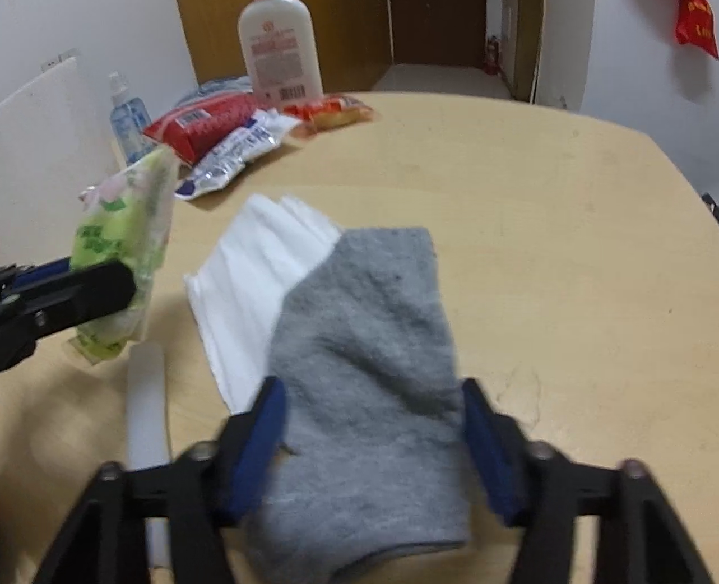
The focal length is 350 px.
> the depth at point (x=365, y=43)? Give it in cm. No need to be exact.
About 229 cm
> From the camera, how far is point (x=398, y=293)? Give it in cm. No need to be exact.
About 11 cm
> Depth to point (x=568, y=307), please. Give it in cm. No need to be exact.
About 15 cm
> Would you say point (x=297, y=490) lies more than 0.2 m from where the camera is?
No
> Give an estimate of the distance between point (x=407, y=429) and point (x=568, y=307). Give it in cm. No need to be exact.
About 10 cm
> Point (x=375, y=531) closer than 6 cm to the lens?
No
